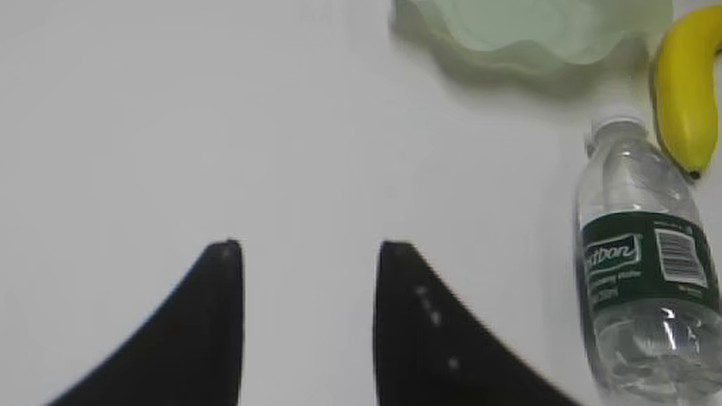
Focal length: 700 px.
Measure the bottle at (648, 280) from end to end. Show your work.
True size ≈ 17.3 cm
Endpoints: (610, 108), (675, 398)
Size in the image = √((675 - 610)² + (398 - 108)²) = 297 px
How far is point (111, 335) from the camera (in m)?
0.362
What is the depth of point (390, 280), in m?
0.102
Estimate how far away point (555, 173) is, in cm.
45.0
